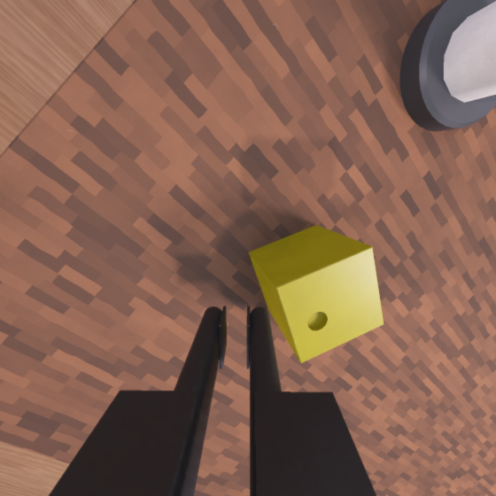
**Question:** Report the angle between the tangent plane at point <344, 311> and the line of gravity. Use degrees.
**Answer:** Approximately 90°.

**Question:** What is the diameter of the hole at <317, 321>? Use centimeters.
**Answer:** Approximately 1.4 cm.

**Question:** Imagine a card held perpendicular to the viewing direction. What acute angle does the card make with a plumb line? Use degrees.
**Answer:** Approximately 69°.

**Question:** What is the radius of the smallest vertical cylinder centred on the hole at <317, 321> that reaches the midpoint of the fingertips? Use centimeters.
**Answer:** Approximately 6.2 cm.

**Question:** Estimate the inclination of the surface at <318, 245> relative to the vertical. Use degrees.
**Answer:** Approximately 0°.

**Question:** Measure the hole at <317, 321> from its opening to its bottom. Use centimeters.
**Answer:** Approximately 0.5 cm.

